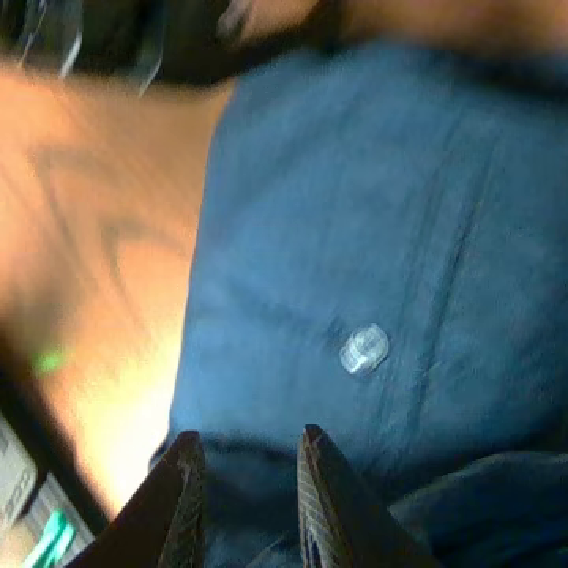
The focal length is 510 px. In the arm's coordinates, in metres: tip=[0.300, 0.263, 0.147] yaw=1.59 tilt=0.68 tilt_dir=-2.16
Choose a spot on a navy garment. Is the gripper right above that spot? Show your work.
Navy garment: at (475, 210)
Going straight down, the gripper lands at: (433, 351)
Gap right in the picture ≈ 0.014 m
Gap up in the picture ≈ 0.057 m
Picture right, in the arm's axes = (cos(yaw), sin(yaw)) = (cos(1.59), sin(1.59)) = (-0.019, 1.000)
Picture up, in the arm's axes = (-sin(yaw), cos(yaw)) = (-1.000, -0.019)
Move = gap right · picture right + gap up · picture up = 0.014 · (-0.019, 1.000) + 0.057 · (-1.000, -0.019) = (-0.057, 0.013) m
Target = tip + move = (0.300, 0.263) + (-0.057, 0.013) = (0.243, 0.276) m
Distance to move = √((-0.057)² + 0.013²) = 0.058 m
Lined up (within 0.02 m)? 0.058 ≥ 0.02, so no
